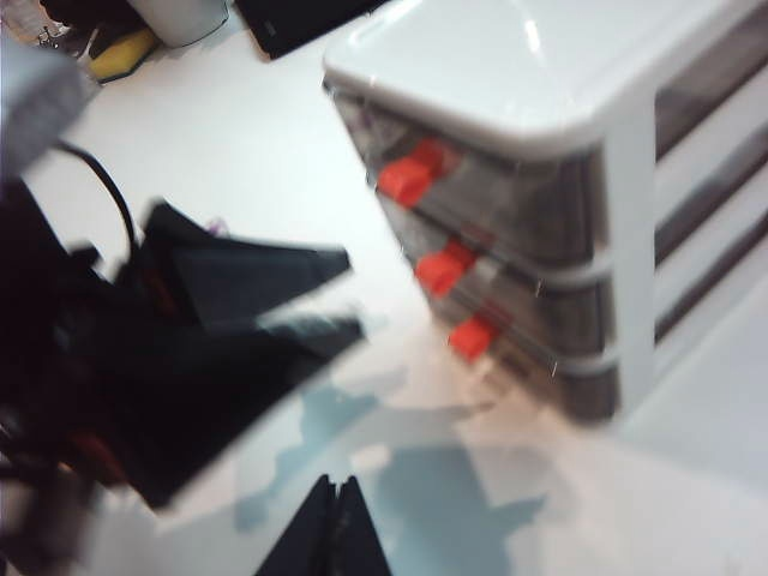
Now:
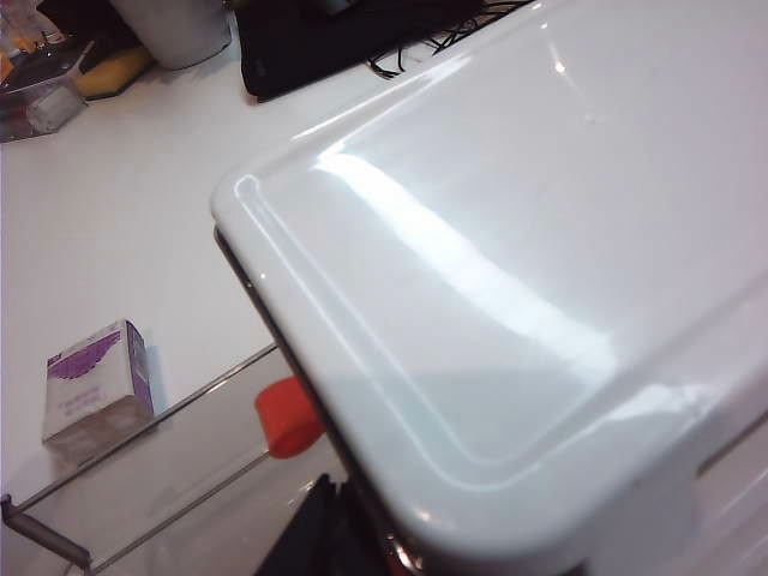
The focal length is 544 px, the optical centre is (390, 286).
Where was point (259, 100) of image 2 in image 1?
[272, 57]
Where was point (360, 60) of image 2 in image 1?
[358, 13]
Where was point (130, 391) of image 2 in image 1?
hidden
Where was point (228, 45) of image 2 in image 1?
[226, 19]
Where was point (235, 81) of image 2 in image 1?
[243, 46]
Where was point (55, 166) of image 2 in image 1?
[90, 137]
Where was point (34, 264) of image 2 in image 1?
[102, 209]
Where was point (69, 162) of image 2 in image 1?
[102, 132]
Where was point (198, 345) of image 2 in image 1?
[276, 234]
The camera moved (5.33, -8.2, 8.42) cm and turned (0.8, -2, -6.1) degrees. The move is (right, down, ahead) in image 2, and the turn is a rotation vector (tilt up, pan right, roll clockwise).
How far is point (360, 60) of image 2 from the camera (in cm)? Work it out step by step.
Same point in image 1: (358, 13)
Lens distortion: small
With the camera's turn undone = (358, 13) rotated by (-0.8, 2, 6.1) degrees = (406, 22)
Shift in x = 406 − 360 = 46 px
Pixels from centre = 406 − 390 = 16 px
Depth = (focal length × move right − pixels from centre × move ahead) / shift = (544 × 5.33 − 16 × 8.42) / 46 = (2899.52 − 134.72) / 46 = 2764.8 / 46 = 60.1 cm
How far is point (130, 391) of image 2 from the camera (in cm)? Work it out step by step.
Same point in image 1: hidden, so can't triangulate
Depth by eye ≈ 29.6 cm
